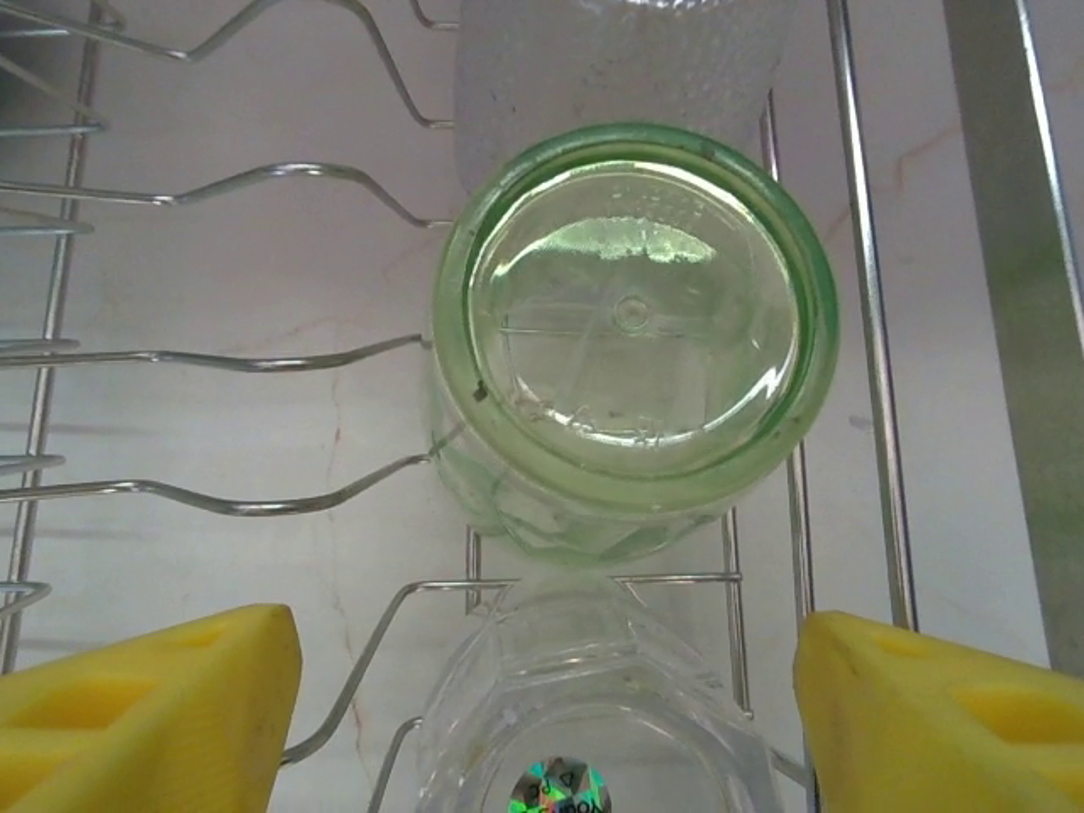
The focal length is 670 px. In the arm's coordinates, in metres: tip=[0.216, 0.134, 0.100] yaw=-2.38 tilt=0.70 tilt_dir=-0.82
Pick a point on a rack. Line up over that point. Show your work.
Rack: at (51, 351)
Where the gripper would land: (543, 605)
Error right in the picture ≈ -0.145 m
Error up in the picture ≈ 0.071 m
Picture right, in the arm's axes = (cos(yaw), sin(yaw)) = (cos(-2.38), sin(-2.38)) = (-0.724, -0.690)
Picture up, in the arm's axes = (-sin(yaw), cos(yaw)) = (0.690, -0.724)
Move = error right × picture right + error up × picture up = -0.145 × (-0.724, -0.690) + 0.071 × (0.690, -0.724) = (0.154, 0.049) m
New position = tip + move = (0.216, 0.134) + (0.154, 0.049) = (0.370, 0.183) m
Distance to move = √(0.154² + 0.049²) = 0.162 m
Already lined up (within 0.02 m)? 0.162 ≥ 0.02, so no
